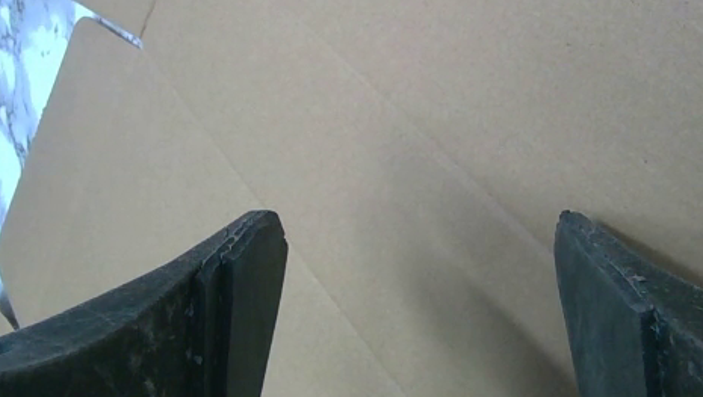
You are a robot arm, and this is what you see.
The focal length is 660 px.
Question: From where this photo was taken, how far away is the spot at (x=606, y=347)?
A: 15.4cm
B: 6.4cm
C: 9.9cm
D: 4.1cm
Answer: C

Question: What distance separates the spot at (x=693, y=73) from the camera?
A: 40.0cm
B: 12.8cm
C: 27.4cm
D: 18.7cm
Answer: B

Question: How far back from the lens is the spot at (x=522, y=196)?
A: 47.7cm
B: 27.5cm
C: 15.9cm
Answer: C

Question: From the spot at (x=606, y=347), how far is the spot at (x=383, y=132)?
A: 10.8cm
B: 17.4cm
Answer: A

